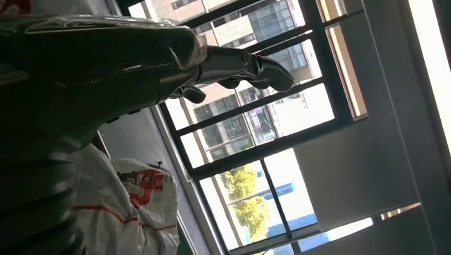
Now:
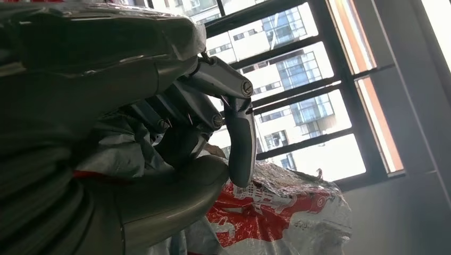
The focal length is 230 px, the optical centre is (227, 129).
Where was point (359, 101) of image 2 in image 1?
[329, 50]
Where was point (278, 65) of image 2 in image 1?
[251, 15]
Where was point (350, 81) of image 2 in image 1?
[321, 29]
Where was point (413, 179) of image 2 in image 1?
[375, 122]
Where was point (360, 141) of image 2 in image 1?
[329, 90]
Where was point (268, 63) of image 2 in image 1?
[239, 14]
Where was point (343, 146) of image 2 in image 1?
[315, 95]
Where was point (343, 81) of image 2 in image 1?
[314, 30]
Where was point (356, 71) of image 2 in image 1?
[326, 18]
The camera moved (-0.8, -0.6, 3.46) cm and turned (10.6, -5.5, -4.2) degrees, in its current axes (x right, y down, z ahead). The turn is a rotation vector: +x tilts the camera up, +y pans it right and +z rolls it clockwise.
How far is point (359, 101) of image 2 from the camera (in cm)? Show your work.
Same point in image 1: (329, 50)
Lens distortion: small
Corrected for the turn = (329, 50) rotated by (-10.6, 5.5, 4.2) degrees = (356, 101)
Shift in x = 356 − 359 = -3 px, too small to triangulate
Depth ≈ 184.8 cm
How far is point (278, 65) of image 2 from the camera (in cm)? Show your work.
Same point in image 1: (251, 15)
Lens distortion: small
Corrected for the turn = (251, 15) rotated by (-10.6, 5.5, 4.2) degrees = (278, 65)
Shift in x = 278 − 278 = 0 px, too small to triangulate
Depth ≈ 206.0 cm
